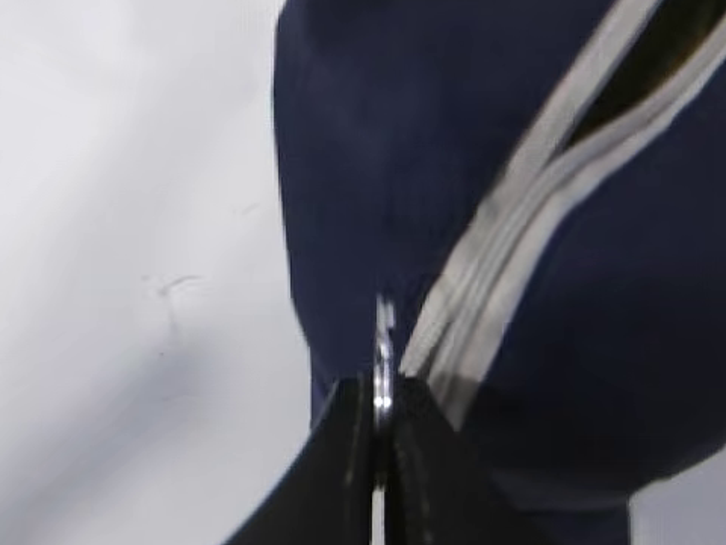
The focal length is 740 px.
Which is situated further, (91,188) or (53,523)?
(91,188)

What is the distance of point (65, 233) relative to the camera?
15.96 inches

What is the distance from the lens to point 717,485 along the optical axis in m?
0.276

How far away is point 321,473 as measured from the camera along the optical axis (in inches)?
3.44

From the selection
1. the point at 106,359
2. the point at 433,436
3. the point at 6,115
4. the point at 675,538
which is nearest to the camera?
the point at 433,436

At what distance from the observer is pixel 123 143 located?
43.6 centimetres

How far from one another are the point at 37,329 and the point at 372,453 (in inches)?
12.66

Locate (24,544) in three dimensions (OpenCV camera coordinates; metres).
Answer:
(-0.140, 0.113, 0.316)

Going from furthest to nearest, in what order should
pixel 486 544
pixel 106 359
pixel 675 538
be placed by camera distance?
pixel 106 359 > pixel 675 538 > pixel 486 544

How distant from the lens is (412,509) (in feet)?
0.266

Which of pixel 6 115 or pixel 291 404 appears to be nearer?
pixel 291 404

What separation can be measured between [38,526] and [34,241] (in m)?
0.156

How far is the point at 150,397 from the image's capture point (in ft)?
1.123

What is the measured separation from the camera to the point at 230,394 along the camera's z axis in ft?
1.101

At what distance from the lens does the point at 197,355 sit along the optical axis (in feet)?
1.148

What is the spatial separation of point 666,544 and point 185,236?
263mm

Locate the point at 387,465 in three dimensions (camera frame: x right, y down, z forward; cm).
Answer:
(0.4, 2.7, 10.4)

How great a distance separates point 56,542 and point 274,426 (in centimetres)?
10.0

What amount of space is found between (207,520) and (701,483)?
0.637ft

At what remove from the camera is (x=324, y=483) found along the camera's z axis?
0.279 feet

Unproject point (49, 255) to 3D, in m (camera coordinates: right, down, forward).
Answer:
(-0.165, -0.009, 0.399)
